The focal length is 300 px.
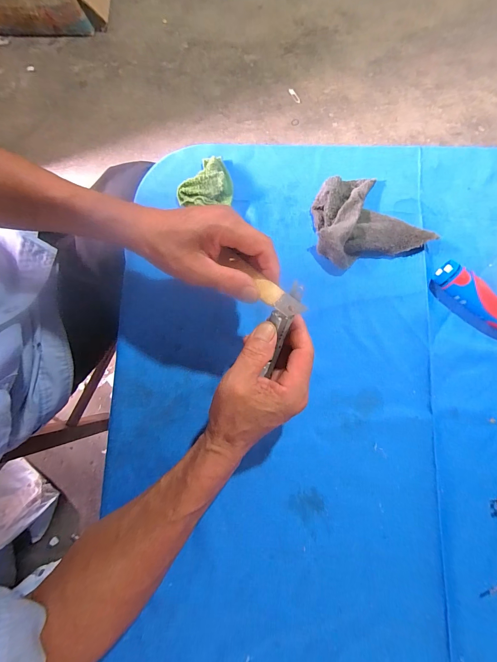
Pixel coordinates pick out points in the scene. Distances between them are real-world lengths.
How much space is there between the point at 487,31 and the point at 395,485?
6.170 feet

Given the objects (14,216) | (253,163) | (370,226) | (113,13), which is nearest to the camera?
(14,216)

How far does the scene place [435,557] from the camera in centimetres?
31.9

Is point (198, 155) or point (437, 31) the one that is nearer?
point (198, 155)

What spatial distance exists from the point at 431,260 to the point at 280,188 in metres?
0.220

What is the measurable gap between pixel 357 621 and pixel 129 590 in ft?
0.729

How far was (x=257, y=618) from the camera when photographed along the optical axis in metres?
0.311

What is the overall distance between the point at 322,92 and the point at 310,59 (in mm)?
168

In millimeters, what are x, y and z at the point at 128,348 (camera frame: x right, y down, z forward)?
(-143, 17, 361)

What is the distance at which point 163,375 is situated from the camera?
1.174ft

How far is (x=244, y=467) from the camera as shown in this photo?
336mm

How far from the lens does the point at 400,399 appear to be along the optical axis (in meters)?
0.348

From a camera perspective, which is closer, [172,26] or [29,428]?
[29,428]

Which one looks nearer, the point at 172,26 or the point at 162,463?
the point at 162,463

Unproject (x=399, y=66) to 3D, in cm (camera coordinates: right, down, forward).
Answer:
(63.2, -111.7, 119.8)

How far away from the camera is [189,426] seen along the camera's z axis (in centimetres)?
34.5

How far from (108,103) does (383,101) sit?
110.9 cm

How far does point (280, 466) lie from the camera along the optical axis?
1.103ft

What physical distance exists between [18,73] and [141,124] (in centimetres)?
56.0

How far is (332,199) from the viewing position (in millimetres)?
369

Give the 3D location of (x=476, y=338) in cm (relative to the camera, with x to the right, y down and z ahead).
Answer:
(27.5, 0.6, 36.1)

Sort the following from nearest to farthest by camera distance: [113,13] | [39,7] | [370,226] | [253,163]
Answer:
[370,226]
[253,163]
[39,7]
[113,13]

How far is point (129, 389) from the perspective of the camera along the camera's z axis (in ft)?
1.163
